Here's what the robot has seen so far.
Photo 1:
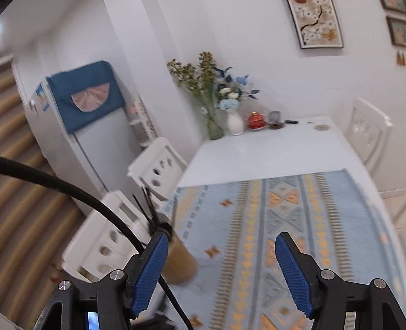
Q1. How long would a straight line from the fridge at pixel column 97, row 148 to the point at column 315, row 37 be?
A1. About 135.0 cm.

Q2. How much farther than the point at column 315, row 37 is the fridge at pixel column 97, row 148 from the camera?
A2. About 34.6 cm.

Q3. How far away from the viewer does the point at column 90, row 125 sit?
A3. About 100.4 cm.

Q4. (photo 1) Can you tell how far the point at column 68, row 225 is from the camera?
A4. About 125.8 cm.

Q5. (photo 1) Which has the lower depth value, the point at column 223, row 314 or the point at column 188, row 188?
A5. The point at column 223, row 314.

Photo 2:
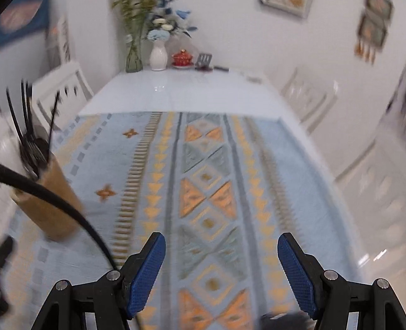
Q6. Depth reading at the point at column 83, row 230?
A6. About 25.8 cm.

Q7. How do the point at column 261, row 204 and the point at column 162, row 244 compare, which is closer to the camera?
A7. The point at column 162, row 244.

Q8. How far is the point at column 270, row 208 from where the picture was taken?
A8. About 31.3 cm.

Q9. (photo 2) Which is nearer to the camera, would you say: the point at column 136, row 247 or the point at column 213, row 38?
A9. The point at column 136, row 247.

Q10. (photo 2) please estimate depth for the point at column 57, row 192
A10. About 20.9 cm.

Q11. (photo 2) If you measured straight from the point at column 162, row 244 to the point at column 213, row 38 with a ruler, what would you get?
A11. About 99.4 cm.

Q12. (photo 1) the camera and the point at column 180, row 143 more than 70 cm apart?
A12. Yes.

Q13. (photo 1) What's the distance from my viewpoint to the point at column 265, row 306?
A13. About 28.7 cm.

